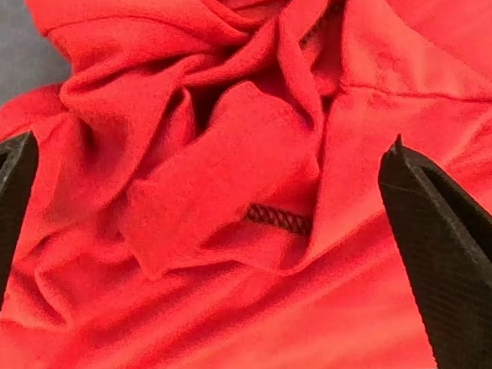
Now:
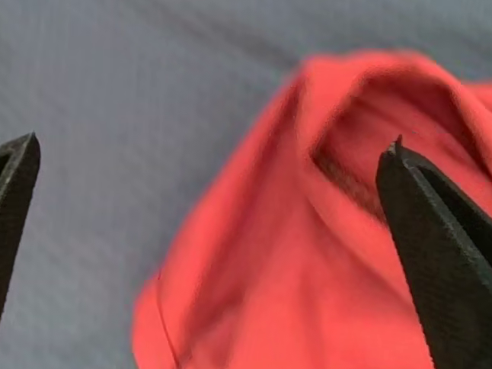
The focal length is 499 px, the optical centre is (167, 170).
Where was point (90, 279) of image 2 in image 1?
out of view
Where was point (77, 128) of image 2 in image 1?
out of view
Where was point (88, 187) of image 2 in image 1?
out of view
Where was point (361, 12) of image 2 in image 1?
out of view
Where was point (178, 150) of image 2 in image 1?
out of view
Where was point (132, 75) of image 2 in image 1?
out of view
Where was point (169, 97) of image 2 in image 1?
out of view
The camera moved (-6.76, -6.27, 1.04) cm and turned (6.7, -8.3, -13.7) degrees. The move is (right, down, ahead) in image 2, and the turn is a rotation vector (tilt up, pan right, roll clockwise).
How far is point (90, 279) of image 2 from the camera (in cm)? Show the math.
In image 1: out of view, so can't triangulate
Depth ≈ 20.5 cm
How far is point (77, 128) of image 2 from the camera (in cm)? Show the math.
In image 1: out of view, so can't triangulate
Depth ≈ 21.7 cm
